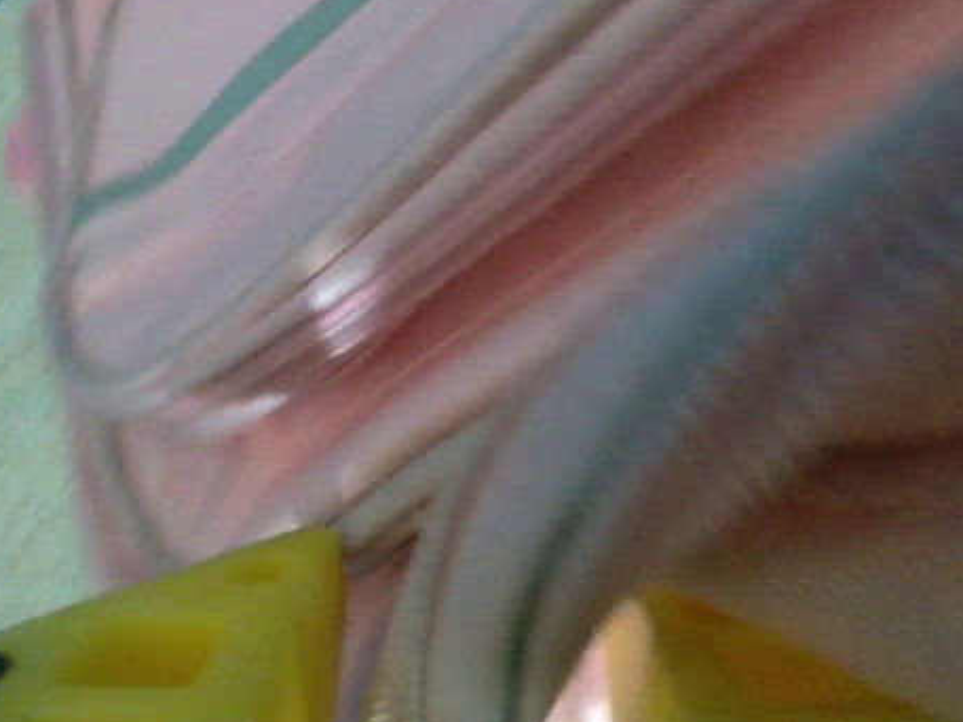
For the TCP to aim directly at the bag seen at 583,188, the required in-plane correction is 1.4cm to the right and 3.6cm up.
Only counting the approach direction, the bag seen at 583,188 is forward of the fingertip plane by 3.0cm.
